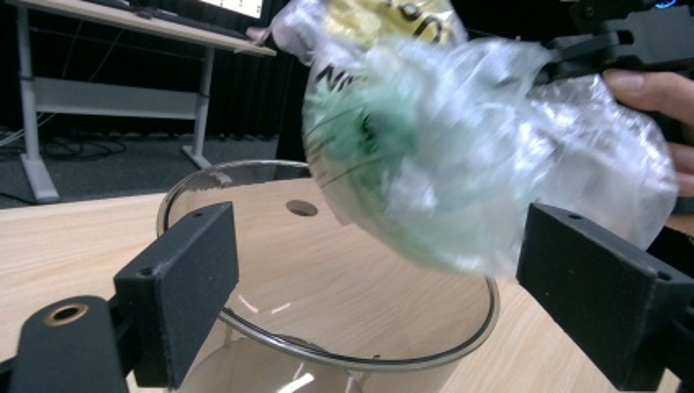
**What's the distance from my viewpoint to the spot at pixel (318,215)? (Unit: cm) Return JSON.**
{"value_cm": 25.2}

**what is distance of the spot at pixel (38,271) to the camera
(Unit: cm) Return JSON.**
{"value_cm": 29.4}

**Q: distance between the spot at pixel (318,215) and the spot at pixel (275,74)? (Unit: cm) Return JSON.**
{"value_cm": 265.4}

